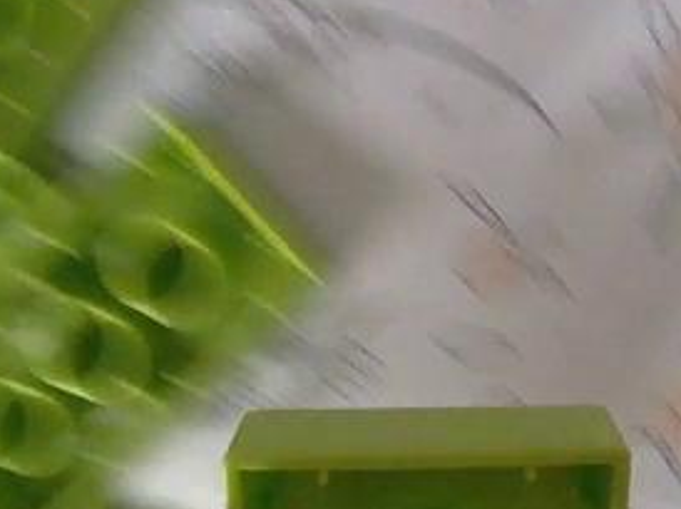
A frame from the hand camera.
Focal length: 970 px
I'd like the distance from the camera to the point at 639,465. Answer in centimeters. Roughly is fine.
Approximately 14 centimeters.

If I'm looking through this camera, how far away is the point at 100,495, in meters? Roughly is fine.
Approximately 0.16 meters.

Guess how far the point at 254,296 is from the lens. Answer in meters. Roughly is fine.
Approximately 0.14 meters.

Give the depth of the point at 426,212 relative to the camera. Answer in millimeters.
Approximately 150 millimeters.

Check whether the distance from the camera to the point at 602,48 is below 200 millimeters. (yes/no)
Yes.

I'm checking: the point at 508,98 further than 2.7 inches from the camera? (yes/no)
Yes.

